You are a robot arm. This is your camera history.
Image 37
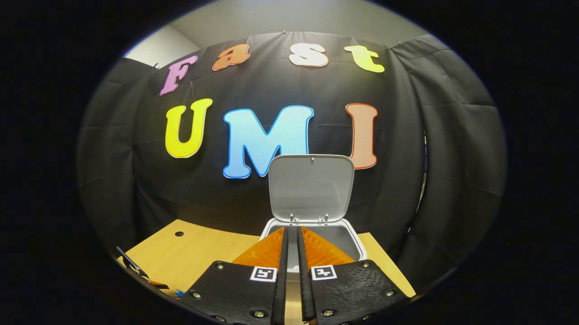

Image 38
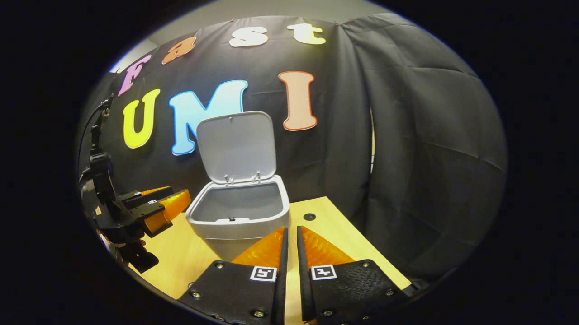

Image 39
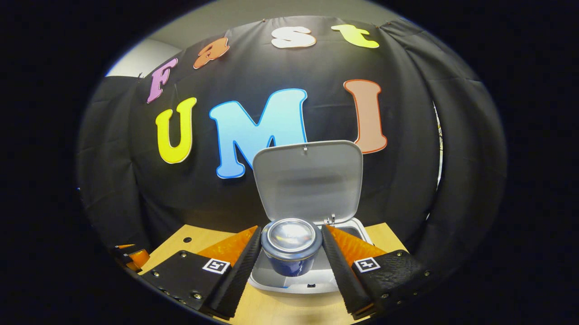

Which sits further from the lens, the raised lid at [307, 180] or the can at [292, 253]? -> raised lid
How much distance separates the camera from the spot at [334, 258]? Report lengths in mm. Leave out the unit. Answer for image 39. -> 86
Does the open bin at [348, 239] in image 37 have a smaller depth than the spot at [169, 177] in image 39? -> yes
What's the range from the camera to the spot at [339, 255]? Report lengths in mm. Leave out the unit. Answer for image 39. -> 81
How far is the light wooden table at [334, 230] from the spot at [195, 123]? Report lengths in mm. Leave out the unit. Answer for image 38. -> 717
